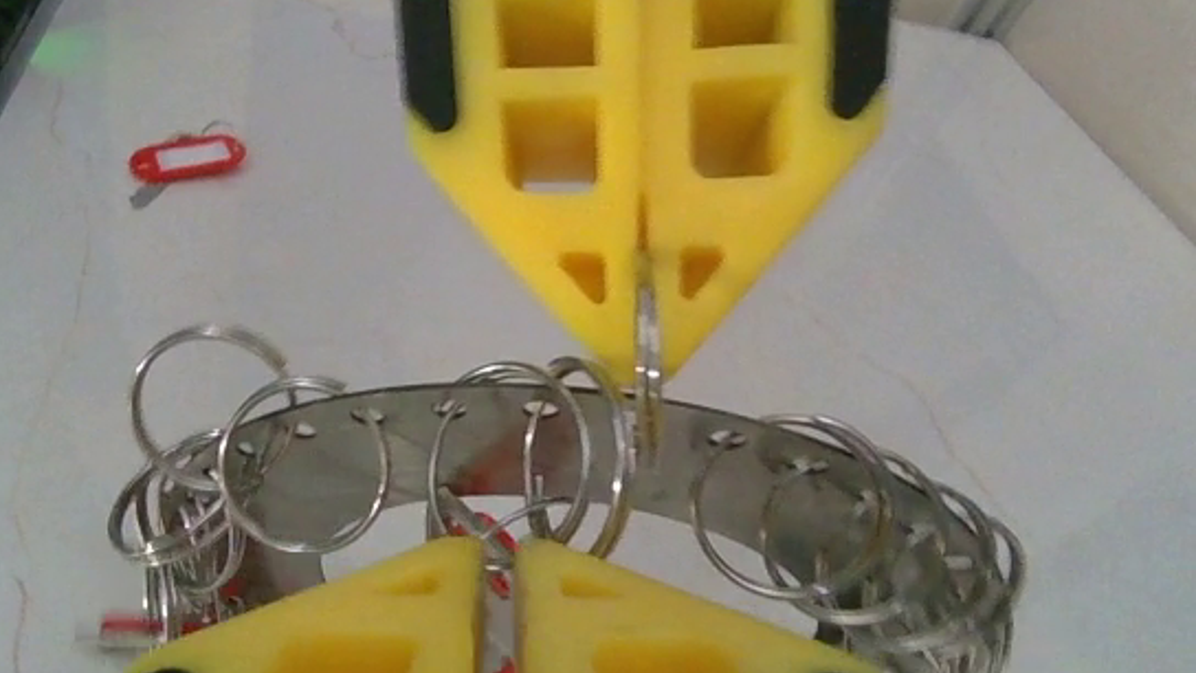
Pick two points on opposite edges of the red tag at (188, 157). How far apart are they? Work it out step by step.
True span ≈ 4.8 cm
Endpoints: (130, 167), (245, 149)
Apparent span = √((245 - 130)² + (167 - 149)²) = 116 px
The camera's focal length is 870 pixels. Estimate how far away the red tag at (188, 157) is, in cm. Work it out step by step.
Distance = focal length × true span / apparent span = 870 × 4.8 / 116 = 36.0 cm
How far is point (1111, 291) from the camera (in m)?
0.49
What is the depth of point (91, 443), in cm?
27.3
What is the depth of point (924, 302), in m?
0.44
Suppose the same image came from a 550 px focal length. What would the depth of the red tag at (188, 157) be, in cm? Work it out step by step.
Distance = focal length × true span / apparent span = 550 × 4.8 / 116 = 22.8 cm
